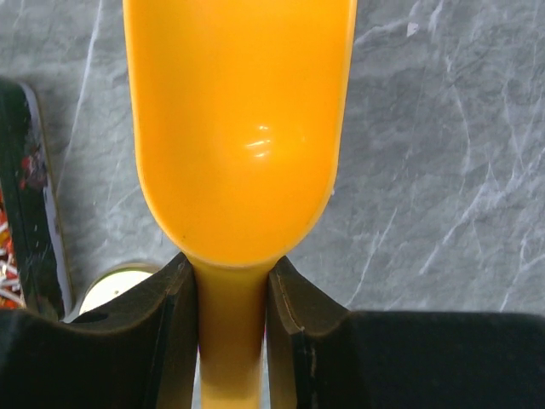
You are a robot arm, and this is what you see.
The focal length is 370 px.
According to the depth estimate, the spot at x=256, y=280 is 113 mm from the camera.
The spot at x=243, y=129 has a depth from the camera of 100 mm.
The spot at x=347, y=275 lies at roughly 286 mm from the camera.
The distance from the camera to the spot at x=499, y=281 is 306 mm.
